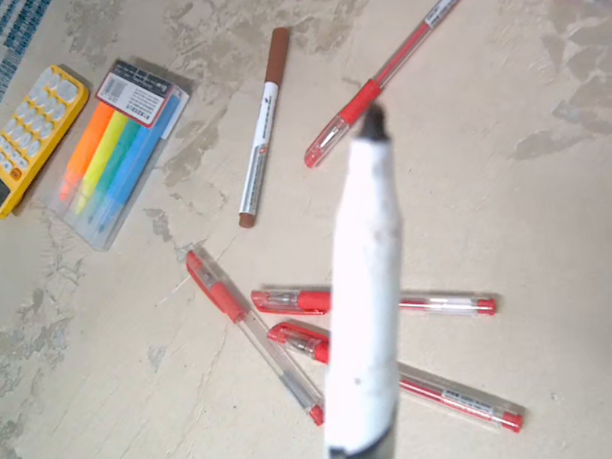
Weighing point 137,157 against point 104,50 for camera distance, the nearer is point 137,157.
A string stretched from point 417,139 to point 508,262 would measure 0.092 m.
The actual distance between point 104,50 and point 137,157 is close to 0.162 m.
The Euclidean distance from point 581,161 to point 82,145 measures 0.397 m.
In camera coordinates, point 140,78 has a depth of 0.445 m.
